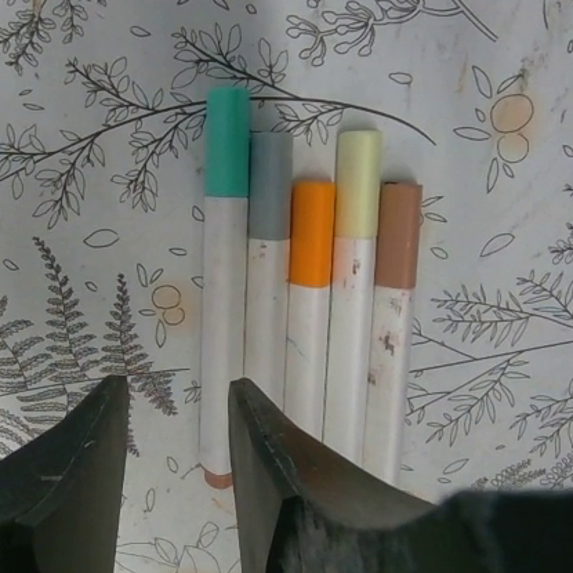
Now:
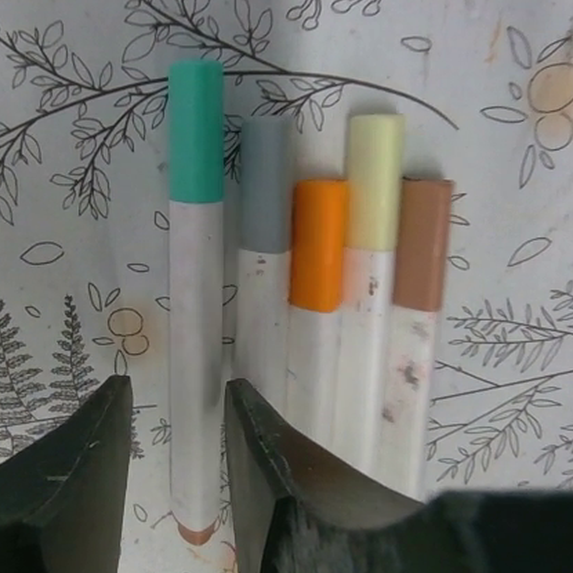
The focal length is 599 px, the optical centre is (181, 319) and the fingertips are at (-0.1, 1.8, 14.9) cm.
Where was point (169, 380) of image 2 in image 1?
[200, 346]
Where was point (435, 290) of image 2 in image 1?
[409, 272]
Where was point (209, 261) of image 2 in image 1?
[235, 247]
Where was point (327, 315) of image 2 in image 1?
[318, 290]
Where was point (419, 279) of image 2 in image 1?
[396, 263]
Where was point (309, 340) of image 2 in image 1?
[304, 311]
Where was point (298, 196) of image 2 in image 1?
[295, 194]
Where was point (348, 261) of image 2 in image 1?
[336, 247]
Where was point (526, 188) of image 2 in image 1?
[492, 193]
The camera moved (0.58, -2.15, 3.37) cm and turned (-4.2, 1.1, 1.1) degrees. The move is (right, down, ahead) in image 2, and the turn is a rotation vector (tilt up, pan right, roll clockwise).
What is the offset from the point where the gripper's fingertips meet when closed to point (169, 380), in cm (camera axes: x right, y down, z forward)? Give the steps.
Same point in image 1: (200, 346)
Lens distortion: small
With the camera's turn undone = (200, 346) rotated by (4.2, -1.1, -1.1) degrees = (189, 302)
Disparity in y = 302 - 380 = -78 px
Pixels from centre = 302 - 319 = -17 px
Depth = (focal length · move down - pixels from centre · move ahead) / disparity = (599 · (-2.15) - (-17) · 3.37) / (-78) = (-1287.85 - (-57.29)) / (-78) = -1230.56 / (-78) = 15.8 cm
Right of the camera = (x - centre x) · depth / focal length = (169 - 181) · 15.8 / 599 = -0.3 cm
Down from the camera = (y - centre y) · depth / focal length = (380 - 319) · 15.8 / 599 = 1.6 cm
Offset = (right, down, depth) - fingertips = (-0.3, 1.6, 15.8) - (-0.1, 1.8, 14.9) = (-0.2, -0.2, 0.9) cm
Between the fingers? maybe
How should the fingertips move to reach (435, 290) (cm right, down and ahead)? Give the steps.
Same point in image 1: (409, 272)
Lens distortion: small
With the camera's turn undone = (409, 272) rotated by (4.2, -1.1, -1.1) degrees = (396, 224)
Disparity in y = 224 - 290 = -66 px
Pixels from centre = 224 - 319 = -95 px
Depth = (focal length · move down - pixels from centre · move ahead) / disparity = (599 · (-2.15) - (-95) · 3.37) / (-66) = (-1287.85 - (-320.15)) / (-66) = -967.7 / (-66) = 14.7 cm
Right of the camera = (x - centre x) · depth / focal length = (435 - 181) · 14.7 / 599 = 6.2 cm
Down from the camera = (y - centre y) · depth / focal length = (290 - 319) · 14.7 / 599 = -0.7 cm
Offset = (right, down, depth) - fingertips = (6.2, -0.7, 14.7) - (-0.1, 1.8, 14.9) = (6.3, -2.5, -0.2) cm
Between the fingers? no
